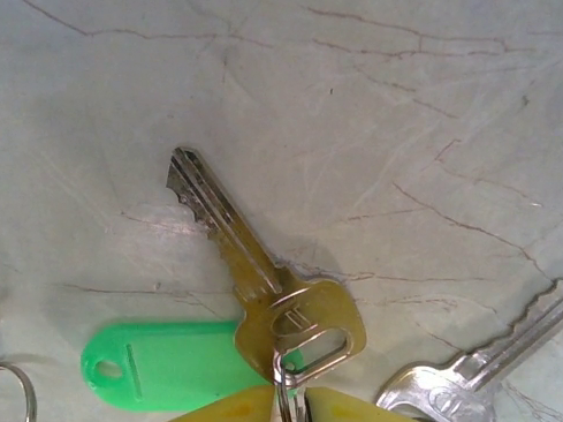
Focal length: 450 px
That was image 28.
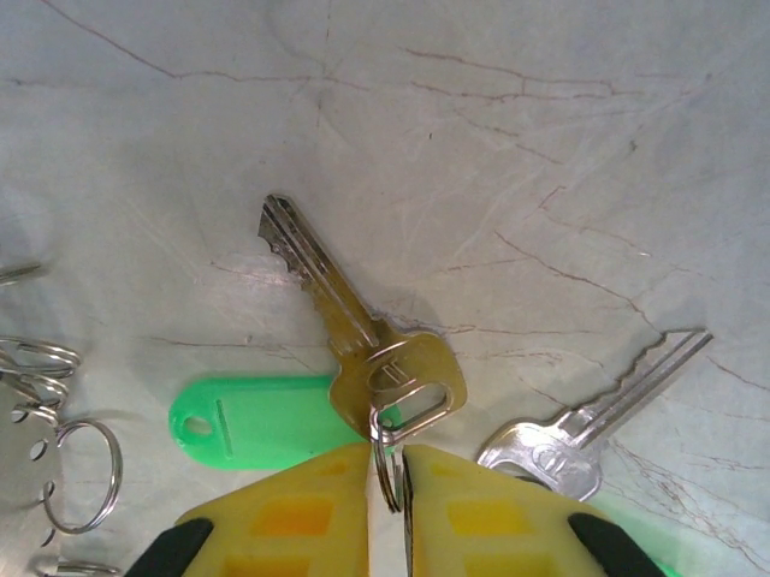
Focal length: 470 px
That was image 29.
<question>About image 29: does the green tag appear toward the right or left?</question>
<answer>left</answer>
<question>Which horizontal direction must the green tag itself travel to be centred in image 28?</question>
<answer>right</answer>
